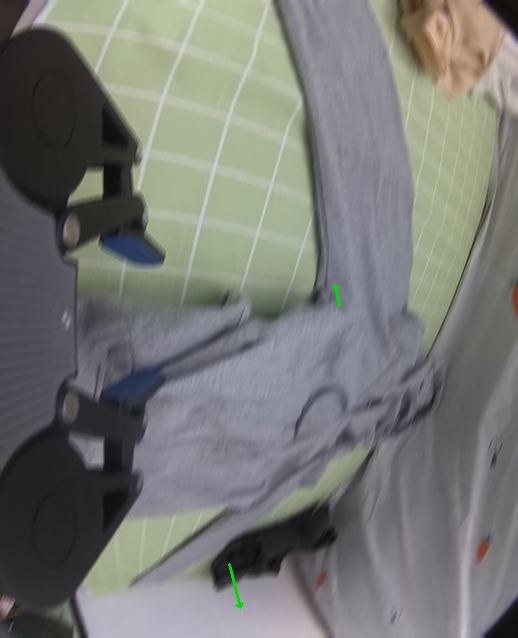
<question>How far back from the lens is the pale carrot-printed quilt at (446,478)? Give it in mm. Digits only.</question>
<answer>415</answer>
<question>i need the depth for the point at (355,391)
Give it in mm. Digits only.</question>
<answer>371</answer>
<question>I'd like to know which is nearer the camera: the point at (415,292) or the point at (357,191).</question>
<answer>point at (357,191)</answer>
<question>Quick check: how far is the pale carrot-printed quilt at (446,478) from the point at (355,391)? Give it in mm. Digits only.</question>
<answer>352</answer>
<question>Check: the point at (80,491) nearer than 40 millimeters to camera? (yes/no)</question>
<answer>no</answer>
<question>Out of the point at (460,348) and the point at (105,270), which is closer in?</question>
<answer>point at (105,270)</answer>
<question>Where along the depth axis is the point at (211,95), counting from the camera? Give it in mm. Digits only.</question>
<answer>156</answer>
